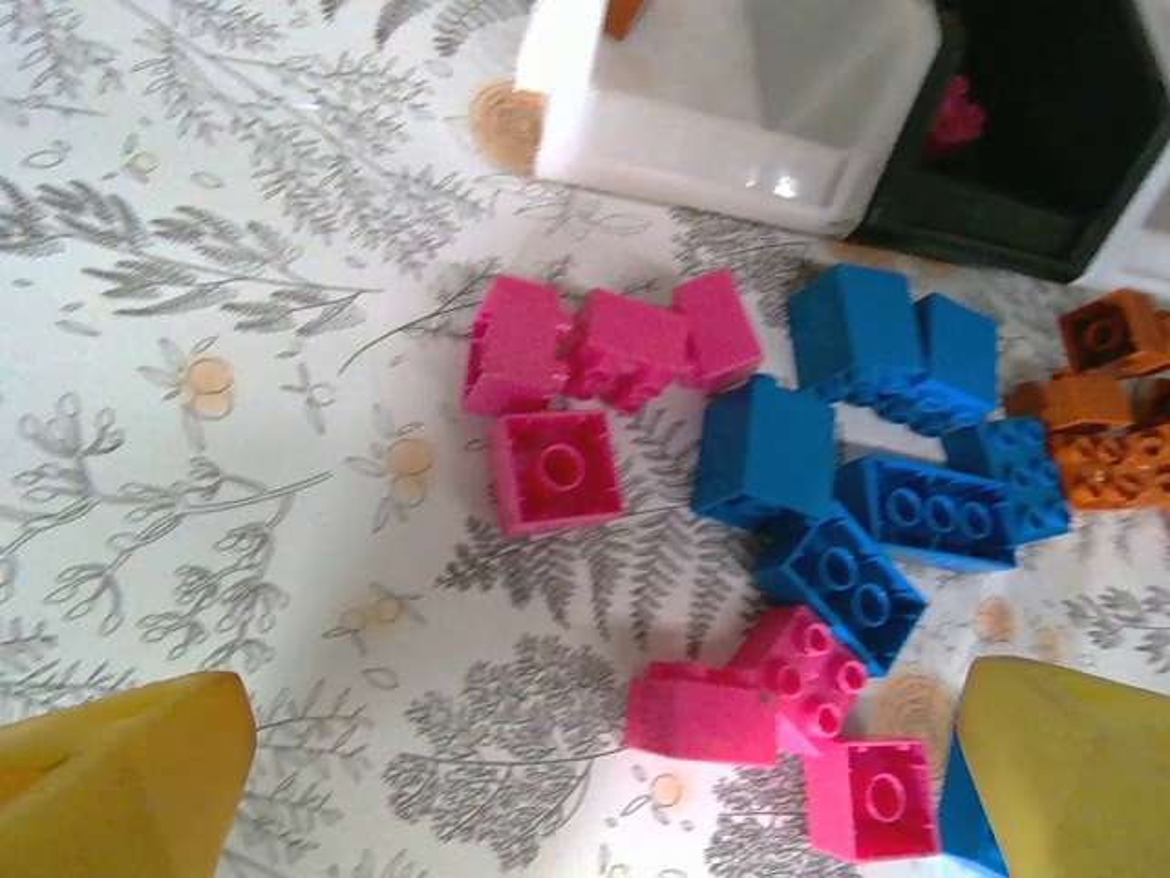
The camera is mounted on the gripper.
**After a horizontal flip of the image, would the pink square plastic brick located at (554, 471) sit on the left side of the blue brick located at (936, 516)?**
No

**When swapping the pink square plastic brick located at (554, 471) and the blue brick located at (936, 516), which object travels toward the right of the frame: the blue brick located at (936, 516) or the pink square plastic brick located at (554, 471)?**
The pink square plastic brick

